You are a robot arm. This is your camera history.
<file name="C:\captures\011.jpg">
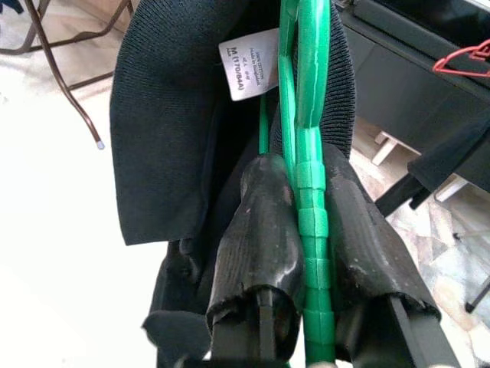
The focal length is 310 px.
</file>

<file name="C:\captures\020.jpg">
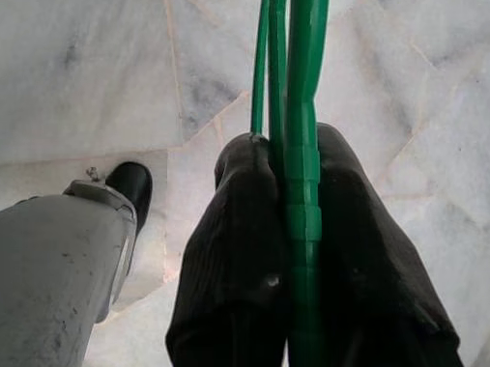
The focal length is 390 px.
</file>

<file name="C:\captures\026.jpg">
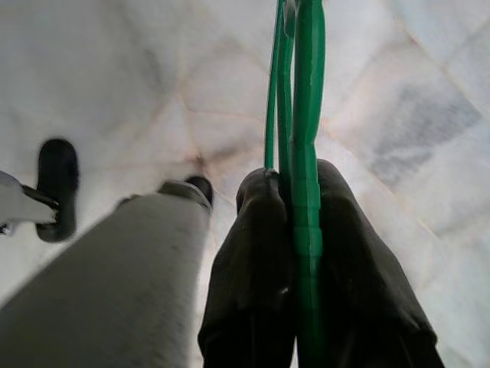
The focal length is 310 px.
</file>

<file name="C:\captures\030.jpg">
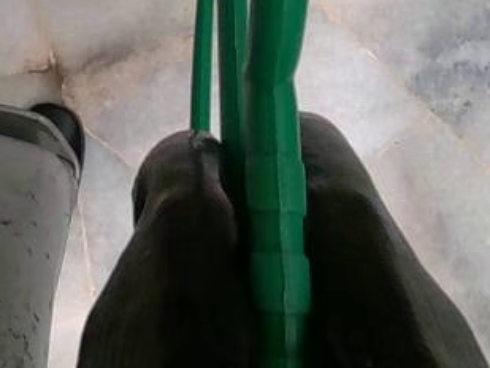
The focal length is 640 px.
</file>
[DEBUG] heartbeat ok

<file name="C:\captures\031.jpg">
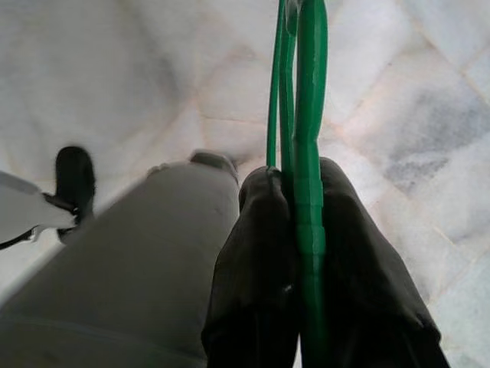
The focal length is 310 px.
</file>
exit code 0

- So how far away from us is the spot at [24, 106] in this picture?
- Its depth is about 56.6 centimetres.
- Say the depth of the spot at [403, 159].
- About 61.4 centimetres from the camera.
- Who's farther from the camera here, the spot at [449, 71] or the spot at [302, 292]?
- The spot at [449, 71].
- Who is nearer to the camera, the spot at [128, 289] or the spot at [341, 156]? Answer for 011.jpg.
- It's the spot at [341, 156].
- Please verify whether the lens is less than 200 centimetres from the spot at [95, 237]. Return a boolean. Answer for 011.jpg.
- True
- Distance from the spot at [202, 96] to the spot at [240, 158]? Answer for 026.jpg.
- About 13.5 centimetres.
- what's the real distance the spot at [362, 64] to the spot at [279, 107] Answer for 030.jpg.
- Just about 57.9 centimetres.
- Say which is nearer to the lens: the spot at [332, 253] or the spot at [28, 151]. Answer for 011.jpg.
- The closer one is the spot at [332, 253].
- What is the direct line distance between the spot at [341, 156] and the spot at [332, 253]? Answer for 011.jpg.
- Just about 3.3 centimetres.
